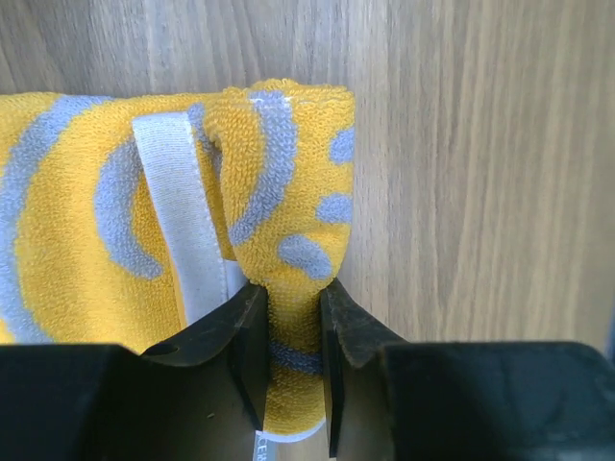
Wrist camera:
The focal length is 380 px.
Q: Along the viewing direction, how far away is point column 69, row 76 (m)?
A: Looks like 0.120 metres.
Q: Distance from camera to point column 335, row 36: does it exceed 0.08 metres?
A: yes
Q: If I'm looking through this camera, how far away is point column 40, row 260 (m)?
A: About 0.123 metres.
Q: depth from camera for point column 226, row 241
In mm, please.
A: Maybe 128 millimetres.
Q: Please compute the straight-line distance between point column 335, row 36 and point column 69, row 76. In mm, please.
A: My estimate is 91 millimetres.
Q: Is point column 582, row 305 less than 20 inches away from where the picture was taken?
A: yes
